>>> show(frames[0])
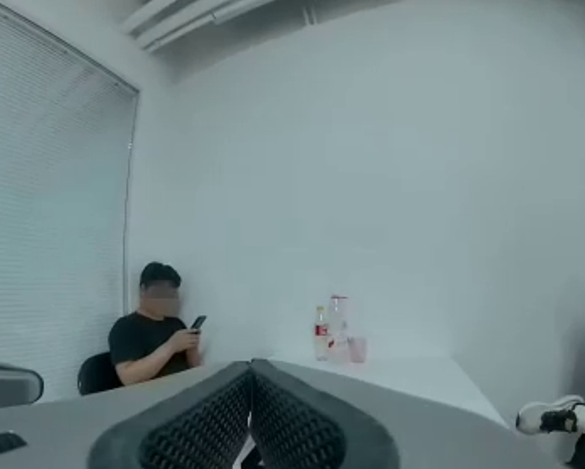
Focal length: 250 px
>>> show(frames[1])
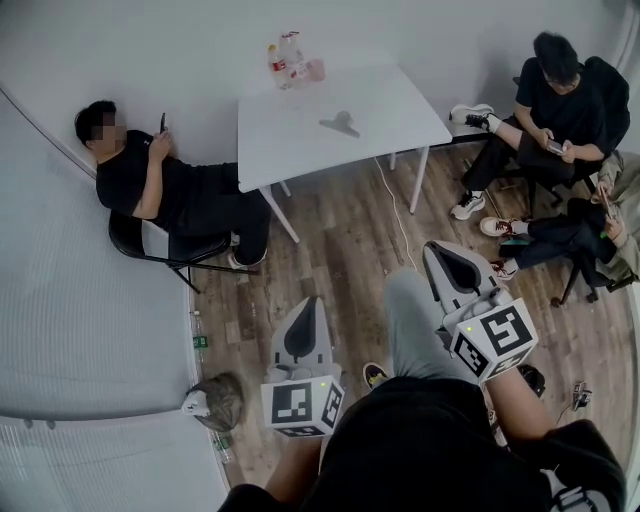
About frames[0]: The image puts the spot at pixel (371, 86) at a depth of 3.9 feet.
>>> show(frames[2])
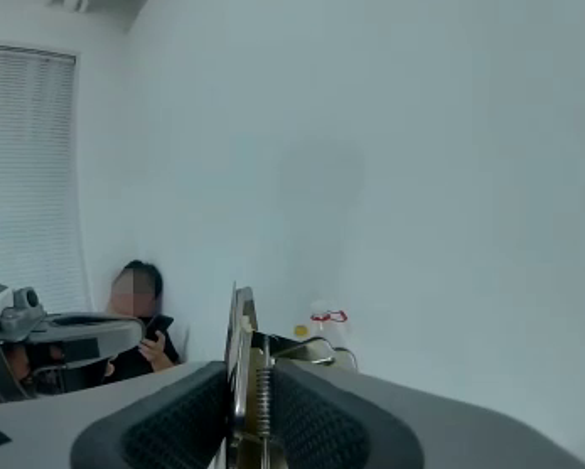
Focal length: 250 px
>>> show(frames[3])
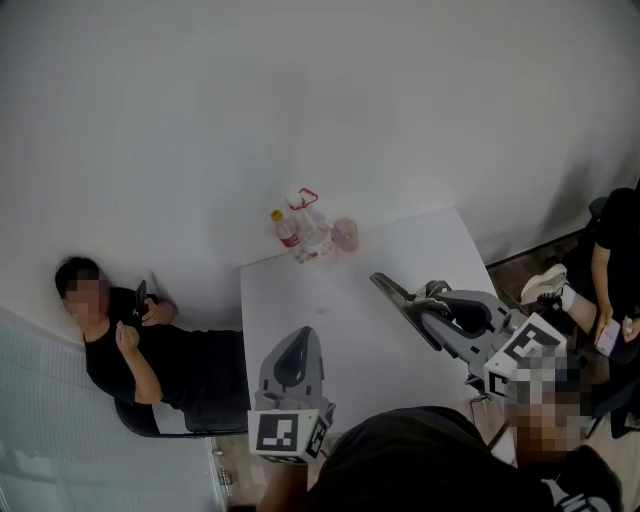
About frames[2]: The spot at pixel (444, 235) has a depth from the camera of 1.2 feet.
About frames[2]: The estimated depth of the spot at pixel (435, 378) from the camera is 1.3 feet.
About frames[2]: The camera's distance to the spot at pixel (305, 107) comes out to 1.6 feet.
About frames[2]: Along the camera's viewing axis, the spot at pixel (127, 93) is 3.2 feet out.
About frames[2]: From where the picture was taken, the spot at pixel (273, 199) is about 1.8 feet away.
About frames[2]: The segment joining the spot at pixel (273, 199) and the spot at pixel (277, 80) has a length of 0.9 feet.
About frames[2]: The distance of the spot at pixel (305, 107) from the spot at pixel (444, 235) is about 1.1 feet.
